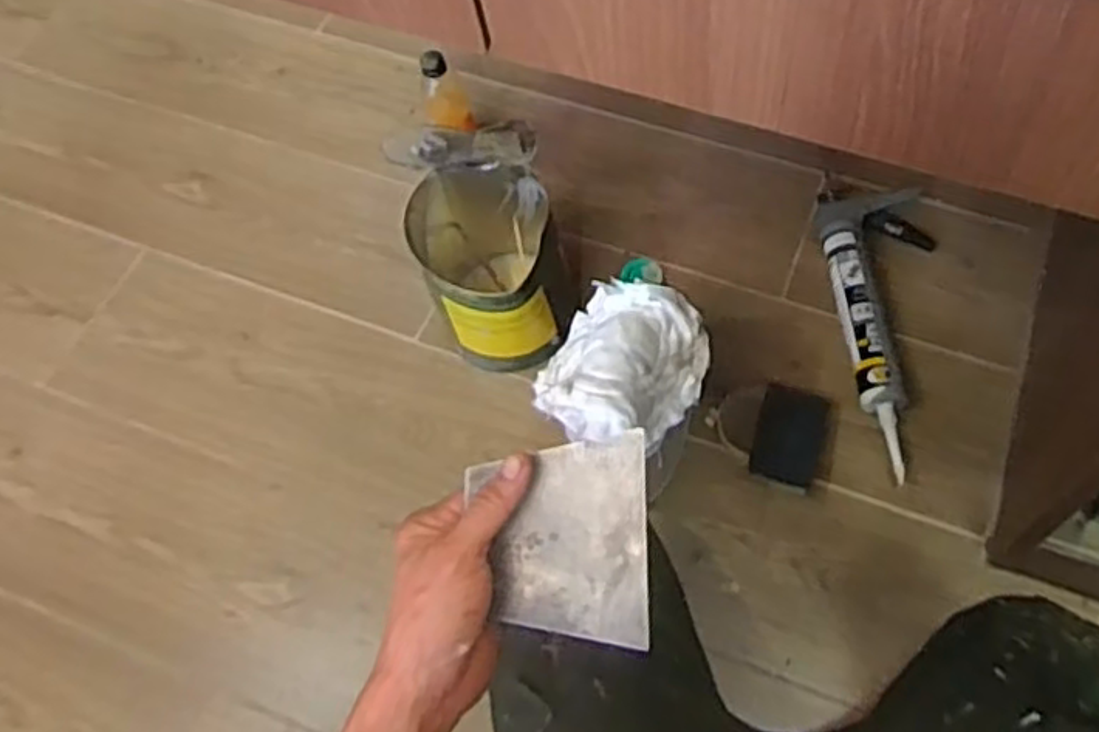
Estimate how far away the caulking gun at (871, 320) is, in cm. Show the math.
Opposite edges: (827, 192), (903, 485)
Real size ≈ 35.6 cm
Size in the image = √((903 − 827)² + (485 − 192)²) = 303 px
Focal length ≈ 920 px
Distance = focal length × real size ÷ size in the image = 920 × 35.6 ÷ 303 = 108.1 cm
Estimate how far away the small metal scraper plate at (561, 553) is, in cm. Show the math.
Opposite edges: (634, 429), (634, 651)
Real size ≈ 11.5 cm
Size in the image = 651 − 429 = 222 px
Distance = focal length × real size ÷ size in the image = 920 × 11.5 ÷ 222 = 47.7 cm
